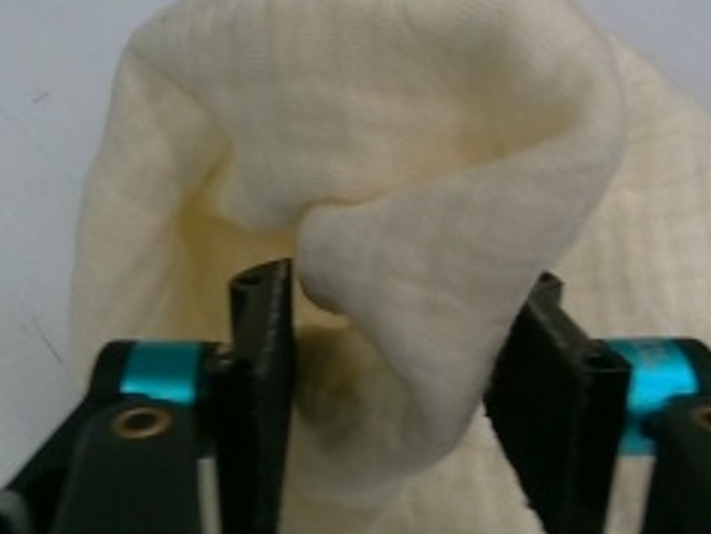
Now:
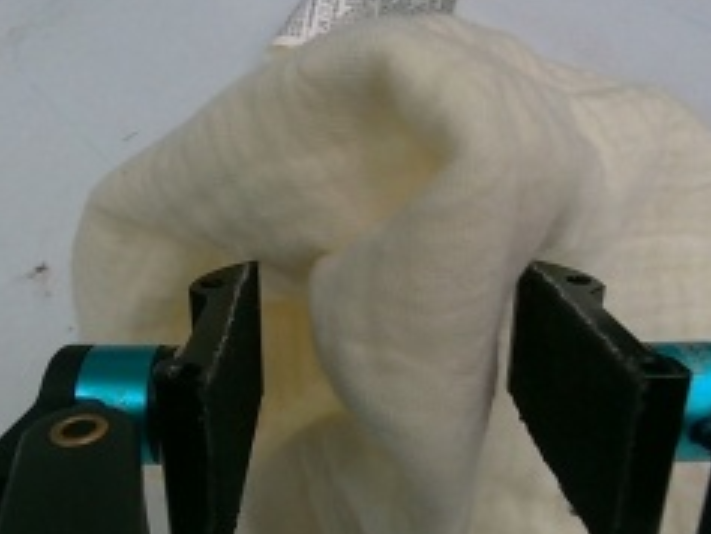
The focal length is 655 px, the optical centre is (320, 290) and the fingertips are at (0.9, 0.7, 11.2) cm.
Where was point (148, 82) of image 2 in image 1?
[61, 37]
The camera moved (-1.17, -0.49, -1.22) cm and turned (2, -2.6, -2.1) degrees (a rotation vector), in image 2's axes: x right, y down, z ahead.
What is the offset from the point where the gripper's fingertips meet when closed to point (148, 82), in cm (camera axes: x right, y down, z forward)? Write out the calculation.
Same point in image 1: (61, 37)
Lens distortion: small
With the camera's turn undone = (61, 37) rotated by (-2, 2.6, 2.1) degrees = (107, 58)
Disparity in x = 107 − 148 = -41 px
Pixels from centre = 107 − 320 = -213 px
Depth = (focal length × move right − pixels from centre × move ahead) / disparity = (655 × (-1.17) − (-213) × (-1.22)) / (-41) = (-766.35 − 259.86) / (-41) = -1026.21 / (-41) = 25.0 cm
Right of the camera = (x − centre x) × depth / focal length = (148 − 320) × 25.0 / 655 = -6.6 cm
Down from the camera = (y − centre y) × depth / focal length = (82 − 290) × 25.0 / 655 = -7.9 cm
From the fingertips = (right, down, depth) − fingertips = (-6.6, -7.9, 25.0) − (0.9, 0.7, 11.2) = (-7.5, -8.6, 13.8) cm
Would the fingertips close on that exact spot? no
